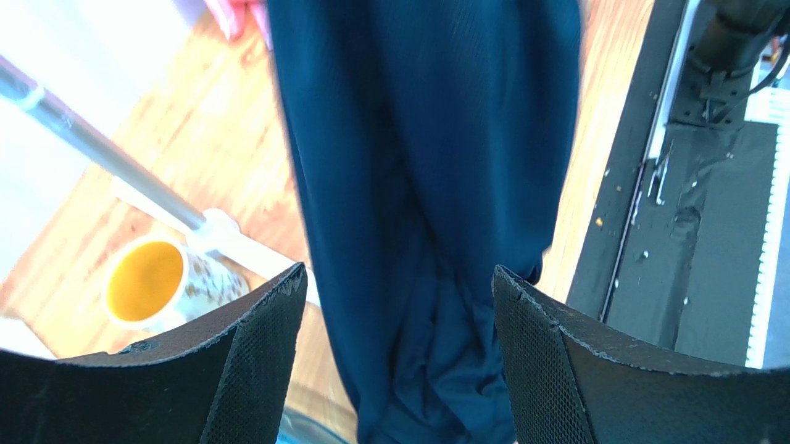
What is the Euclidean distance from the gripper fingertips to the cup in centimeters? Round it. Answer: approximately 37 cm
